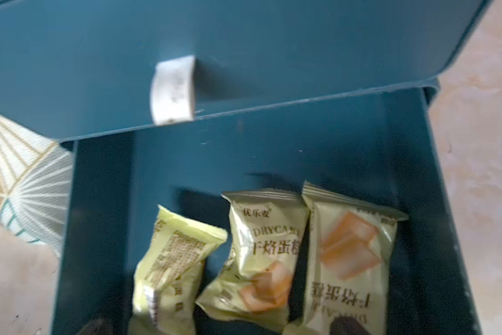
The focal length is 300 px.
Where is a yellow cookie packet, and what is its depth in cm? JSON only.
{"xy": [168, 271], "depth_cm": 17.0}
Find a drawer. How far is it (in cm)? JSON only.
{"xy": [354, 144], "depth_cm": 18.6}
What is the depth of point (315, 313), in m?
0.154
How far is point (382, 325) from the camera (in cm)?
14.5
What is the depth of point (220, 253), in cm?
18.5
